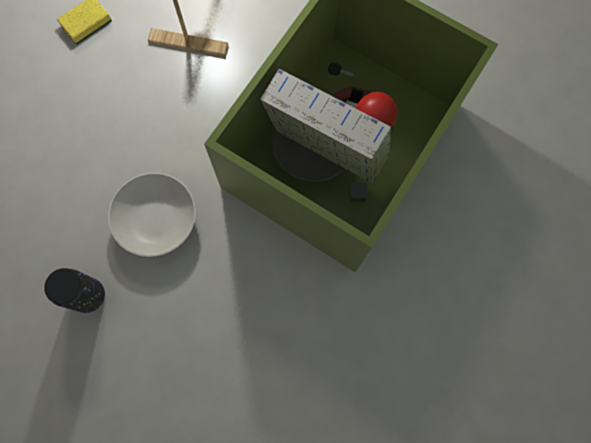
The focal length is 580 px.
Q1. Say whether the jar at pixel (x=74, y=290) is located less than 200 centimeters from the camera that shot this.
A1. yep

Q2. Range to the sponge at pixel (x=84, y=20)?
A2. roughly 115.3 centimeters

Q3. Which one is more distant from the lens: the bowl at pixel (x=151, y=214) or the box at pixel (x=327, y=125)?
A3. the bowl

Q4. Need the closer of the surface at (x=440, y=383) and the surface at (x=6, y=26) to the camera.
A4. the surface at (x=440, y=383)

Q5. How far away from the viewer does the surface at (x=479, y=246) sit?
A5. roughly 107.2 centimeters

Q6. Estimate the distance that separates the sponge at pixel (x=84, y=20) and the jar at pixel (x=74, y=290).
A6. roughly 56.7 centimeters

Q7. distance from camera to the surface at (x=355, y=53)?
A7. roughly 116.7 centimeters

